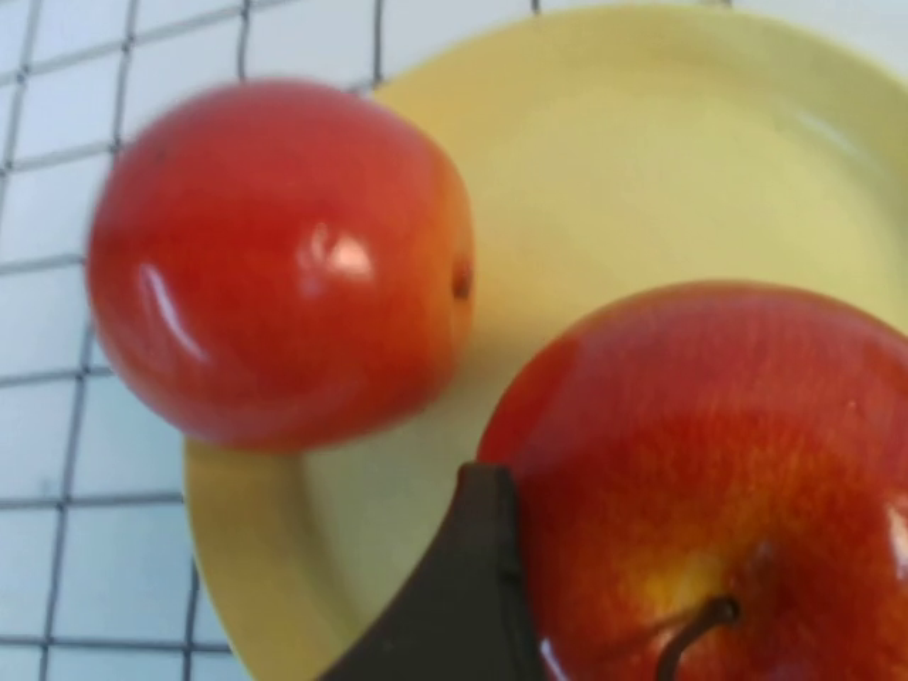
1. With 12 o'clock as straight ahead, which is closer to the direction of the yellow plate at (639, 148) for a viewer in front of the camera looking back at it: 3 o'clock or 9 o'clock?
9 o'clock
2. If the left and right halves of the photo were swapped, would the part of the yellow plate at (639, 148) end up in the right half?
no
